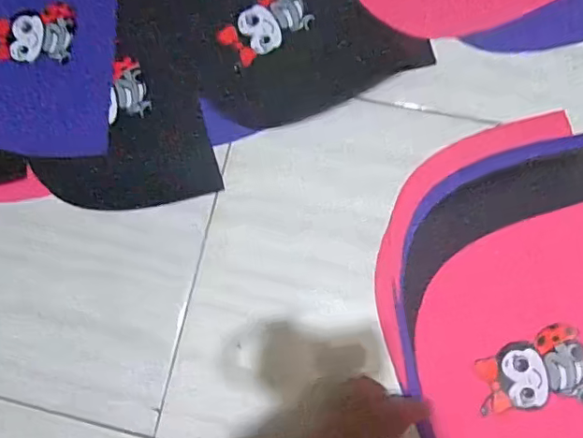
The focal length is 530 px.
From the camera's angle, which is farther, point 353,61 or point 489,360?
point 353,61

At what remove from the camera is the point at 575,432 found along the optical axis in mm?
477

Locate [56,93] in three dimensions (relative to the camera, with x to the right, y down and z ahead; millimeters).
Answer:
(-264, -139, 612)

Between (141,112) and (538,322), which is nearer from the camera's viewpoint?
(538,322)

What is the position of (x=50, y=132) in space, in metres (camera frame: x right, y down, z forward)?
(-0.264, -0.093, 0.591)

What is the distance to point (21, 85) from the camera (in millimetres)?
614

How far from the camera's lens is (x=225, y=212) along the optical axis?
1.874ft

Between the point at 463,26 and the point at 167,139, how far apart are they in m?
0.347

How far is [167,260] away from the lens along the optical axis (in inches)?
21.87

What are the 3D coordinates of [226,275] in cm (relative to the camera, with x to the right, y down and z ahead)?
(-6.9, 6.1, 55.7)

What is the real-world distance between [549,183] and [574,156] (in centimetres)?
3.1

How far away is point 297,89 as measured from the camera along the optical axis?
1.980 feet

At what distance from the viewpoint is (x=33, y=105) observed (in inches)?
23.81

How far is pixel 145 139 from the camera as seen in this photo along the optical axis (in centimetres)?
59.9

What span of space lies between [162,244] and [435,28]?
0.377m

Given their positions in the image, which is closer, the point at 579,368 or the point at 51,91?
the point at 579,368

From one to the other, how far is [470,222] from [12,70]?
52.6cm

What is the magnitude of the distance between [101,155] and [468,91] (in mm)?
402

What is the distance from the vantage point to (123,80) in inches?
23.80

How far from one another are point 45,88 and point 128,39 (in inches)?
4.33

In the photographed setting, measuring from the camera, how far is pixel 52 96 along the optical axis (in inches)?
24.01
